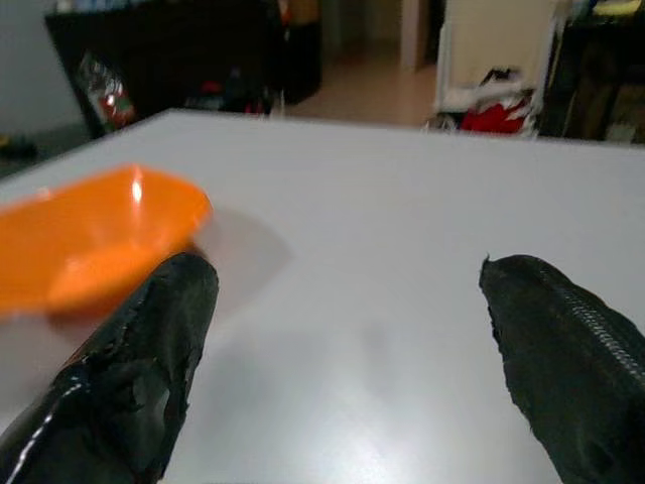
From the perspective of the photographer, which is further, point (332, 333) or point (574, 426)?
point (332, 333)

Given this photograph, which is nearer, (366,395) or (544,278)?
(544,278)

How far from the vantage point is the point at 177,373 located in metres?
0.07

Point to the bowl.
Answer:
(81, 242)

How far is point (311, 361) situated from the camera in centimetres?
25.0

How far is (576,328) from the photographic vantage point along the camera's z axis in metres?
0.07

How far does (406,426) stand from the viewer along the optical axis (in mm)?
211

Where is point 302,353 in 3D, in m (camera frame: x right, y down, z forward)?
(-0.012, 0.071, 0.255)

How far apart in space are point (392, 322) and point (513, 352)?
0.18 meters

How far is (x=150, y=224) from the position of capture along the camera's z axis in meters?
0.37

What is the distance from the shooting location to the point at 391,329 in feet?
0.87

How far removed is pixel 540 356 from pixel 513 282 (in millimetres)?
16

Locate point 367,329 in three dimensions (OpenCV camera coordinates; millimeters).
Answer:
(29, 59, 268)

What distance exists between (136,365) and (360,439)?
0.17 meters

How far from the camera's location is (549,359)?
0.245 ft

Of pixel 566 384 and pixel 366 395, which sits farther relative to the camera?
pixel 366 395

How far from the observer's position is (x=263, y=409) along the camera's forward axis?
22.6 centimetres

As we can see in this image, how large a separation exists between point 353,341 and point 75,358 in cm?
21.3
